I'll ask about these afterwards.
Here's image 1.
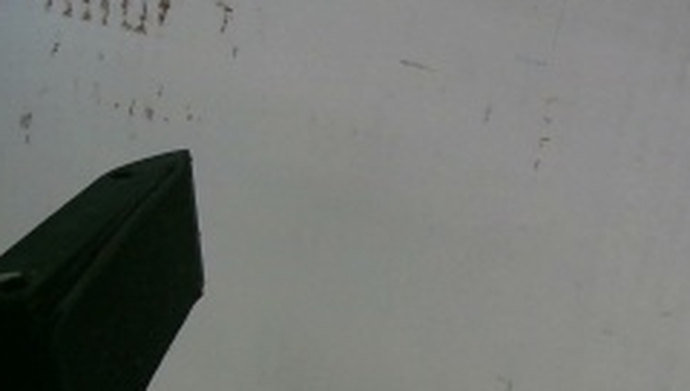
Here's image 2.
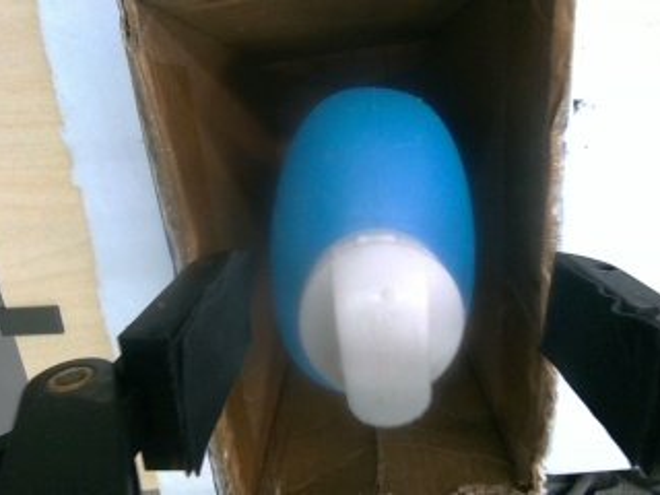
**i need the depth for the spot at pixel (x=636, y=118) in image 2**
25.4 centimetres

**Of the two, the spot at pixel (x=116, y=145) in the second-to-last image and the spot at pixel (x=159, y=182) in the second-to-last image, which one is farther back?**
The spot at pixel (x=116, y=145) in the second-to-last image

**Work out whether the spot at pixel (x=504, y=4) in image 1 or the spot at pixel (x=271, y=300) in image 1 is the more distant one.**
The spot at pixel (x=271, y=300) in image 1

